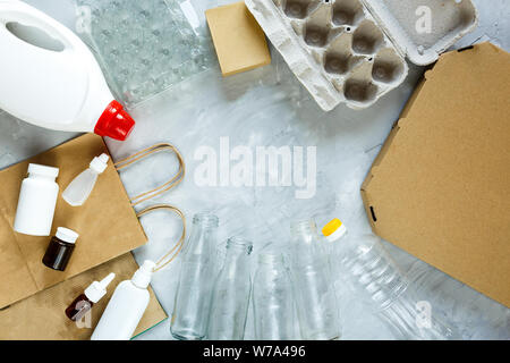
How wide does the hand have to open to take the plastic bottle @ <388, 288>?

2.3 inches.

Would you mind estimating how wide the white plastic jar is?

1.9 inches.

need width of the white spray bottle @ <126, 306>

1.9 inches.

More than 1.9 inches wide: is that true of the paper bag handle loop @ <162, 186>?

Yes.

